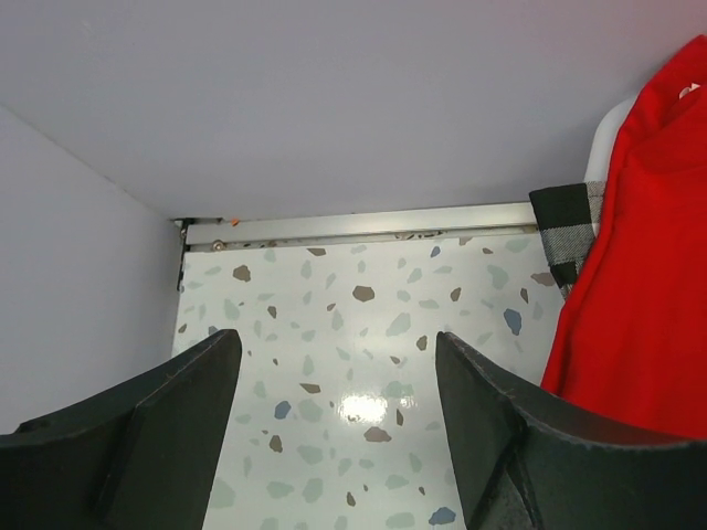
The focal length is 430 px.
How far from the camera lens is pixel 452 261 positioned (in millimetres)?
362

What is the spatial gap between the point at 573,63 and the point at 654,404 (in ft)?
0.59

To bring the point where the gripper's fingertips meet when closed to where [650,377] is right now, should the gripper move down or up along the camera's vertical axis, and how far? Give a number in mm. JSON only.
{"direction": "down", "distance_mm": 28}

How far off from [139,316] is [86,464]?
0.37 meters

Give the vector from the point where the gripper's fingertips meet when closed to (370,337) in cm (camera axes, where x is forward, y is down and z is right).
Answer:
(20.8, 3.2, 1.7)

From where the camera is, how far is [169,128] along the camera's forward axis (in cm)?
29.9

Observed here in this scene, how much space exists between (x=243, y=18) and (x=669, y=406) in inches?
10.92

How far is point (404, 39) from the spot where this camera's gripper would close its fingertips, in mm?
165

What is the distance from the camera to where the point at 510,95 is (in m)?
0.26

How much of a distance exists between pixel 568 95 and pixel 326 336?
24.7cm

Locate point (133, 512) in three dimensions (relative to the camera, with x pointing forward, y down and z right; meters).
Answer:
(0.077, 0.044, -0.041)

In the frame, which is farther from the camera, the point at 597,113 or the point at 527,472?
the point at 597,113

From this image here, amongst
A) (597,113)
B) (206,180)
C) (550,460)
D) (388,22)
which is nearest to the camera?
(550,460)

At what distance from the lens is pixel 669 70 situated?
0.23m

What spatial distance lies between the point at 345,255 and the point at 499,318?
0.14m

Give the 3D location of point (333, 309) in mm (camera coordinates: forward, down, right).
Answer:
(369, 35, -23)

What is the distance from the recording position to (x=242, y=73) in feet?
0.82

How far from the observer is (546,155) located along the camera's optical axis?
0.32 meters

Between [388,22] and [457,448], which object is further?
[388,22]

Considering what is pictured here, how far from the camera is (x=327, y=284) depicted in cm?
37.7

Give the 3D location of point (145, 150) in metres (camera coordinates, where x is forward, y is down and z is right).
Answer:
(0.324, -0.090, -0.163)

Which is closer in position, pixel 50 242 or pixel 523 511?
pixel 523 511

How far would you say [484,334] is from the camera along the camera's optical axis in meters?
0.34

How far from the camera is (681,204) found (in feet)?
0.77

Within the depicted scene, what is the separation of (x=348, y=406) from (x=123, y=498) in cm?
28.1

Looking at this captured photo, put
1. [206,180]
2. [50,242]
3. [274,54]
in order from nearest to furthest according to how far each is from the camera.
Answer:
[274,54] → [50,242] → [206,180]

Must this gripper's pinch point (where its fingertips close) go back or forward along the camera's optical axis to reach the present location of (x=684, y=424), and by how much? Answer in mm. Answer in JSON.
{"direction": "forward", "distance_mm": 45}
